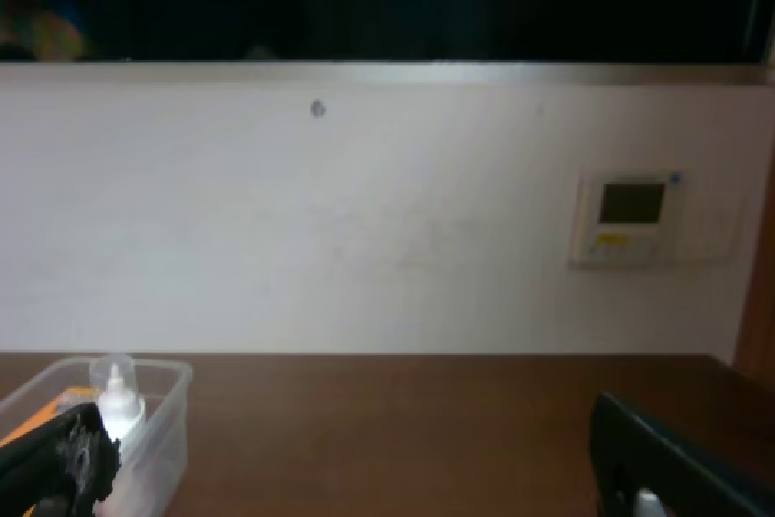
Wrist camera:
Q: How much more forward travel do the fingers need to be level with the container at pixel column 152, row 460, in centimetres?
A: 19.0 cm
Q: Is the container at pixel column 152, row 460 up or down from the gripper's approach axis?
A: down
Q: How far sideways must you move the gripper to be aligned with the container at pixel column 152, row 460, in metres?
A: 0.138 m left
